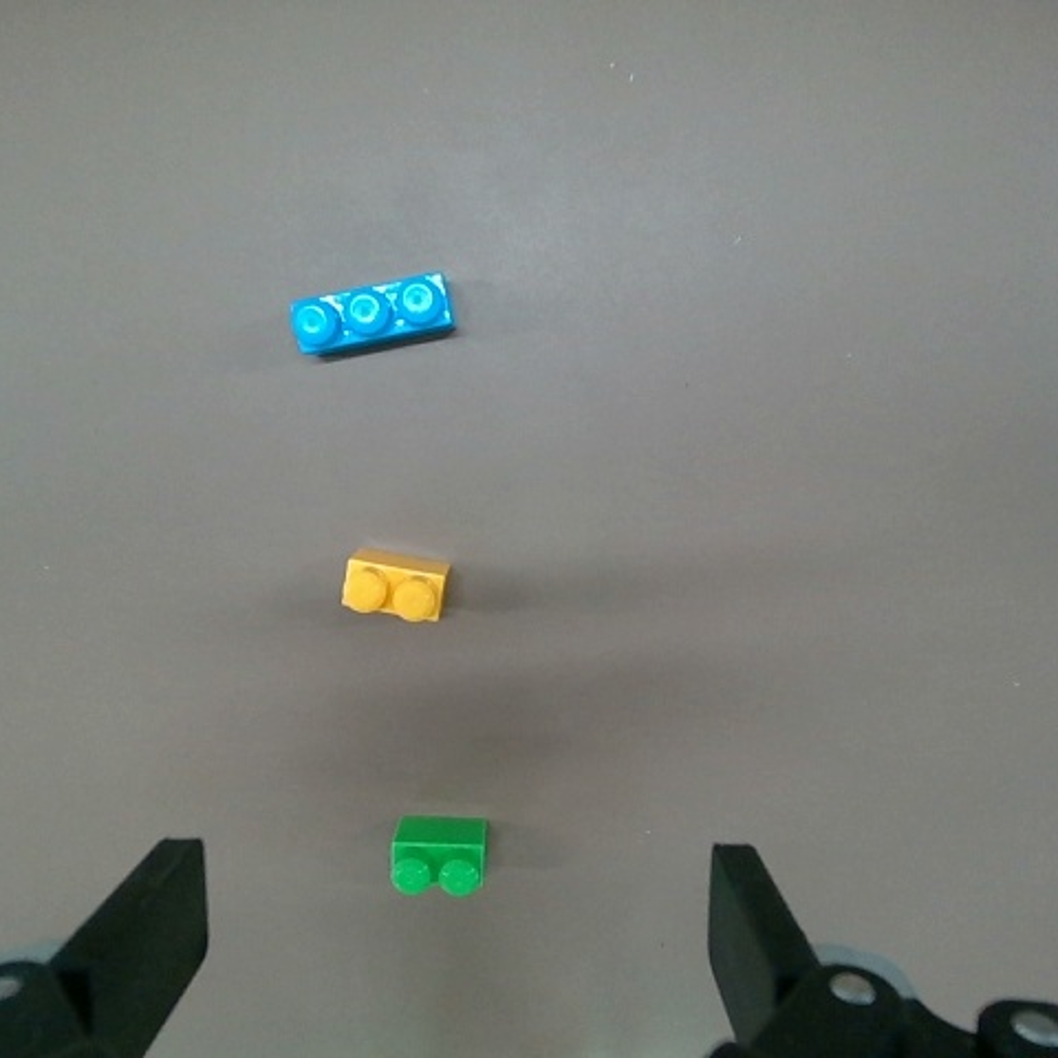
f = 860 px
> in the picture, is the yellow block @ (384, 583) down or up relative to the blue brick @ (404, 309)?
down
> Is the blue brick @ (404, 309) too wide for the robot's fingers, which open to 5 cm?
nope
> Is the measured width of the yellow block @ (384, 583) above 2 cm?
yep
